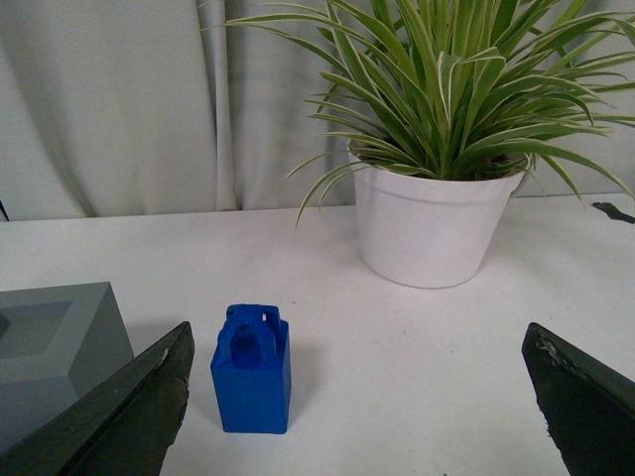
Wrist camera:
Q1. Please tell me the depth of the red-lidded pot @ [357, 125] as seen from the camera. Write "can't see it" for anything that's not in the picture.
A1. can't see it

Q2. is the point at [125, 101] further away than 8.8 in from cam
Yes or no?
A2. Yes.

